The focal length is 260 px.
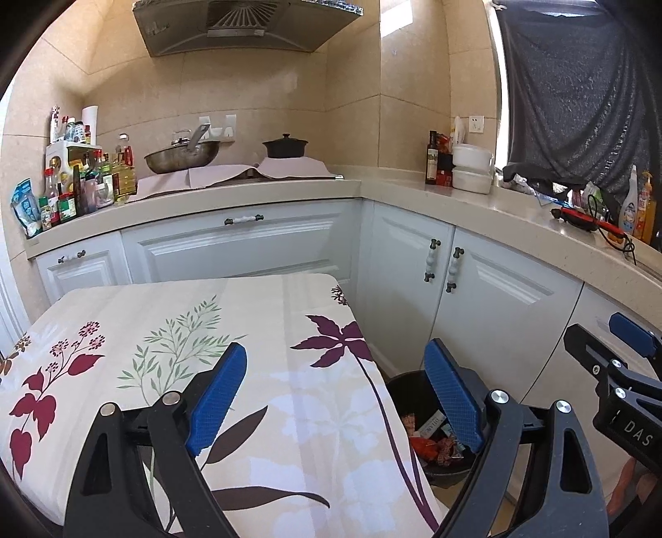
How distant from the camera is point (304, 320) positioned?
0.390m

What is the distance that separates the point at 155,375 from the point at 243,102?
4.068ft

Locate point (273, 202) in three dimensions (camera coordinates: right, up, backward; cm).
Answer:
(-18.1, 22.4, -71.6)

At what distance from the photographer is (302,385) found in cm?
27.2

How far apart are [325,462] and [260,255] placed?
0.675 metres

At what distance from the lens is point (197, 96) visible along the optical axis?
2.779 feet

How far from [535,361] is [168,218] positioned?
981mm

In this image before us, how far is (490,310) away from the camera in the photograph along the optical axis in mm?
503

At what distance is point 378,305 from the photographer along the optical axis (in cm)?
91.2

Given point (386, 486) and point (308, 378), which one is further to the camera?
point (308, 378)

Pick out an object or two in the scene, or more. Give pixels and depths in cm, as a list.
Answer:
- floral cloth (186,331): 34.4 cm
- black pot (286,147): 90.8 cm
- wok (182,155): 67.9 cm

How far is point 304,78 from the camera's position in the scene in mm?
1043

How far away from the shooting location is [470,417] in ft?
0.221

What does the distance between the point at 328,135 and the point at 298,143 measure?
365mm

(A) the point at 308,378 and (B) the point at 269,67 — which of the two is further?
(B) the point at 269,67

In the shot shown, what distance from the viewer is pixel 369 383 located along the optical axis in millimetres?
277

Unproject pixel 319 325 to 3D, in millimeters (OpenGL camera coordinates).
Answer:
(-23, -73, -379)

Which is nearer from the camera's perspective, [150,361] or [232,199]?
[150,361]
